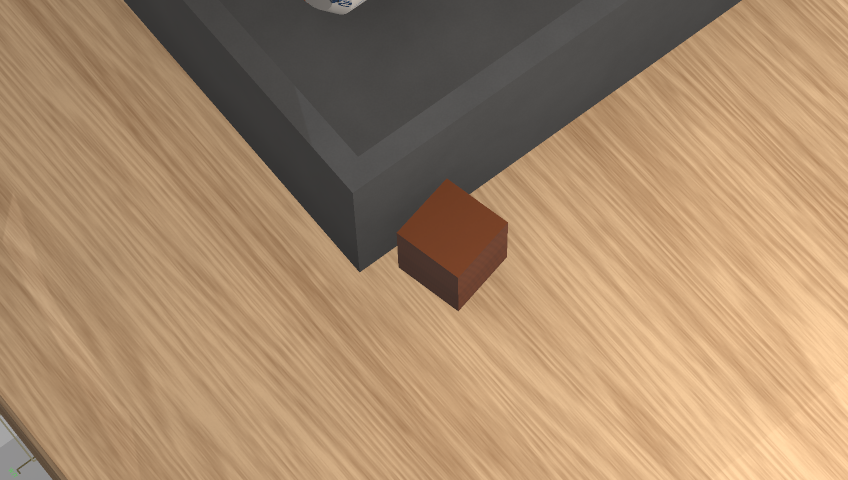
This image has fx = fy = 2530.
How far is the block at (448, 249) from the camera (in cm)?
112.4
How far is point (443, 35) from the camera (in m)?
1.15
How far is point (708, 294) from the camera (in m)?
1.09
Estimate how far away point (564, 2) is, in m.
1.15
